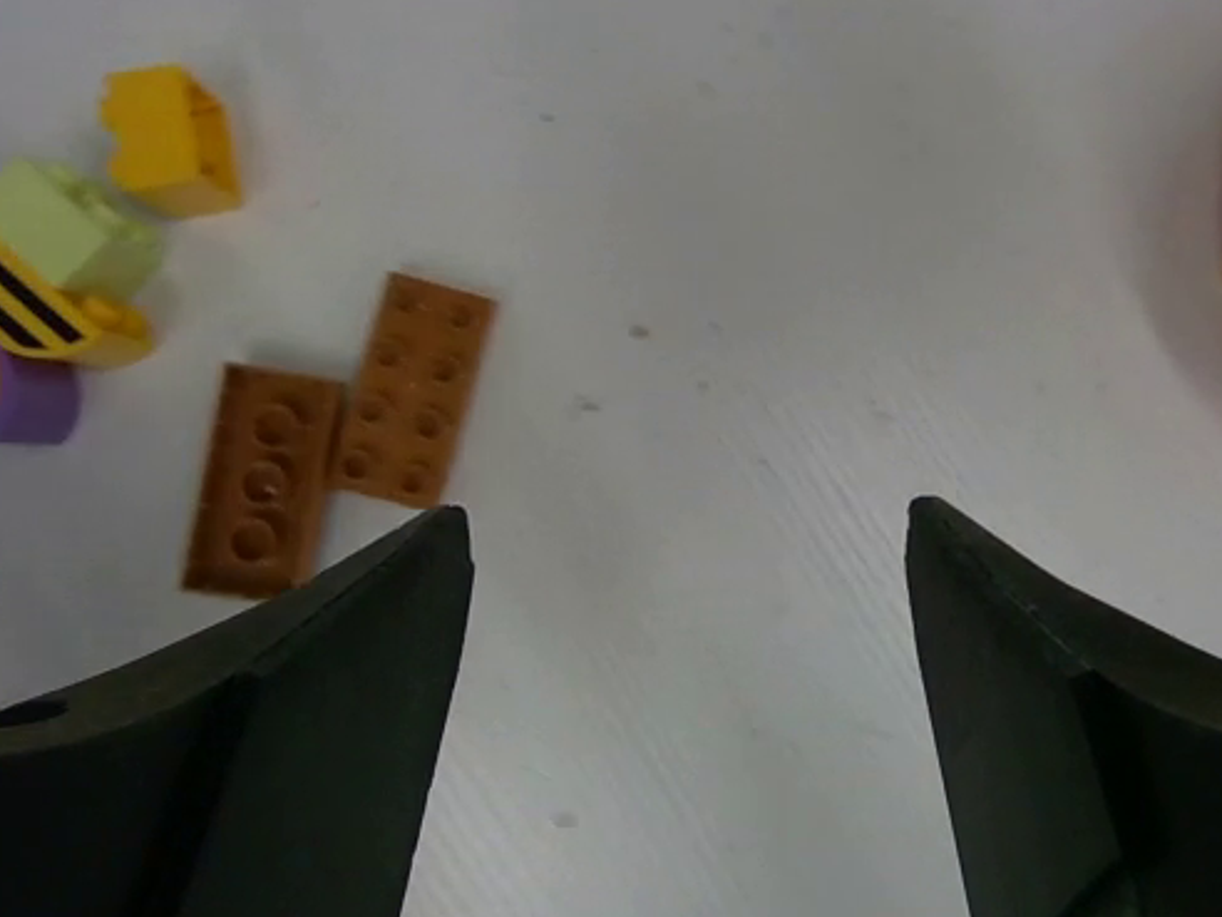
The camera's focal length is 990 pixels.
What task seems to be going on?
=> picking up or sorting toy bricks
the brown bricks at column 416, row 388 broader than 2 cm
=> Yep.
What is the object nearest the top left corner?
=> a yellow toy brick
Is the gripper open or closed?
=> open
